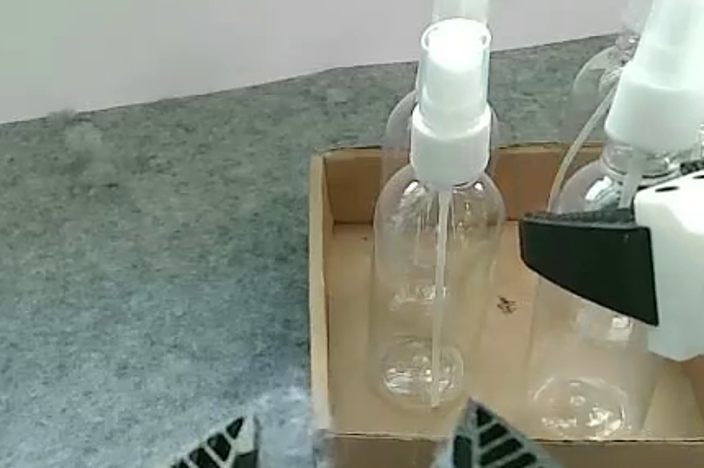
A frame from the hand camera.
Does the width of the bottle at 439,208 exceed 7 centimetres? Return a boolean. false
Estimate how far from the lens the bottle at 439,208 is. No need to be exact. 0.22 metres
